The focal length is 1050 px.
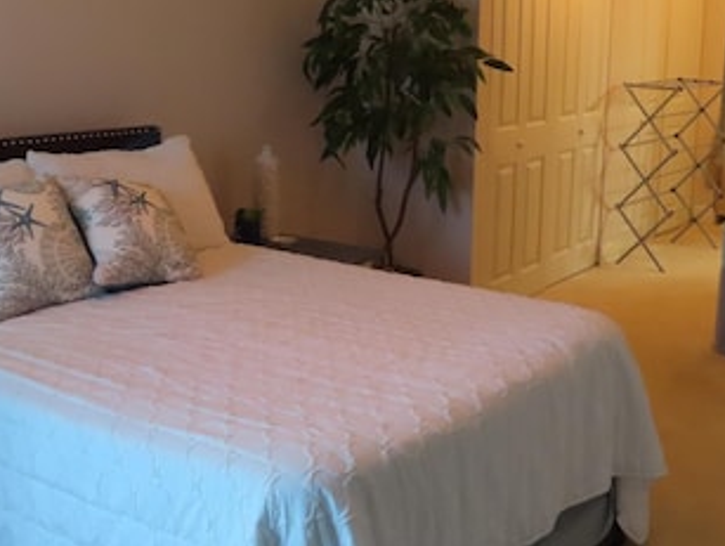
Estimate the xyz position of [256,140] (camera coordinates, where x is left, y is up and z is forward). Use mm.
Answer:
(438, 552, 4352)

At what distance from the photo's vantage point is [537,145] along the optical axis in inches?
200

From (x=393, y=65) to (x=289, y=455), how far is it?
2.59m

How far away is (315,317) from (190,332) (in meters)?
0.32

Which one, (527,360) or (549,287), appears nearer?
(527,360)

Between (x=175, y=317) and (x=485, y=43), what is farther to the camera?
(x=485, y=43)

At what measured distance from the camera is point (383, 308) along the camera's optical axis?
2819mm

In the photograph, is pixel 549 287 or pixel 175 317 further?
pixel 549 287

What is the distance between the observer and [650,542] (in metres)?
2.89

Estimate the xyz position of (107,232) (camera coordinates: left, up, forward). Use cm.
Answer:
(70, 12, 297)

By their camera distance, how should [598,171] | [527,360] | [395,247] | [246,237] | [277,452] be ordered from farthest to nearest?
[598,171] → [395,247] → [246,237] → [527,360] → [277,452]

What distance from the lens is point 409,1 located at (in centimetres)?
421

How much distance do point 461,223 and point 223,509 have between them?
9.63ft

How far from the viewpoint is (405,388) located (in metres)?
2.24

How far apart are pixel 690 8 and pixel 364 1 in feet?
10.9

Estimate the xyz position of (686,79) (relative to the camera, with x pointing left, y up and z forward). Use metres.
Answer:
(-2.16, 1.29, 6.74)

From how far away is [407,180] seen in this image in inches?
187

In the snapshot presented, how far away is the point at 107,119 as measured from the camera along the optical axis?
12.2 feet

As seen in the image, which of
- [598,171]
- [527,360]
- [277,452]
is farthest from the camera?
[598,171]

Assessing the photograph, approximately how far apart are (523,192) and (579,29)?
98 centimetres

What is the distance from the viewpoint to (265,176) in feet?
13.6

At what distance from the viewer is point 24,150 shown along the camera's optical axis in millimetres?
3365

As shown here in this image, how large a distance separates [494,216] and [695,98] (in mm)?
2687
